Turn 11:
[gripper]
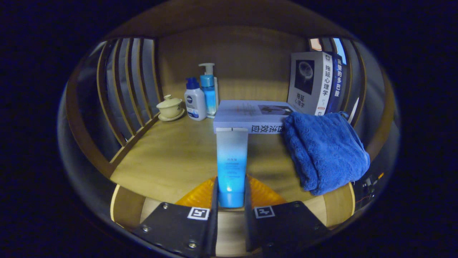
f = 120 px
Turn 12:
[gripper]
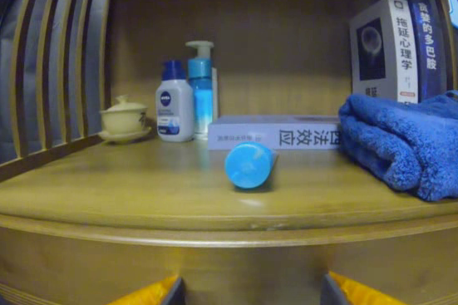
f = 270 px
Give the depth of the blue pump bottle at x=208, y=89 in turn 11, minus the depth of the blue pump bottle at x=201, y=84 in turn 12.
-9.3 cm
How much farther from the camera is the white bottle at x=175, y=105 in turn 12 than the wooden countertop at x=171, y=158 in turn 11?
16.5 cm
